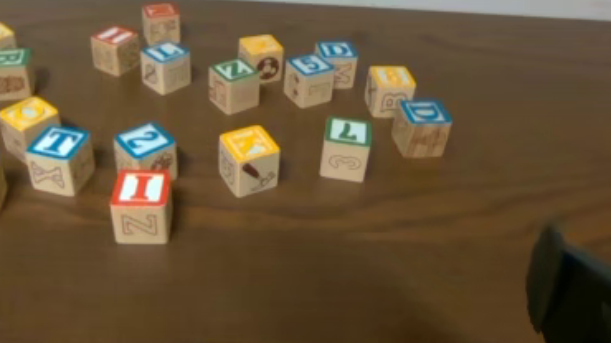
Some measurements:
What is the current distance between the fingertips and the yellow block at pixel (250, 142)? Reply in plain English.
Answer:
About 9.6 inches straight-line.
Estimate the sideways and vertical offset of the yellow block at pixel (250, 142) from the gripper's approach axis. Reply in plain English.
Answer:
It's 0.2 inches to the left and 3.6 inches down.
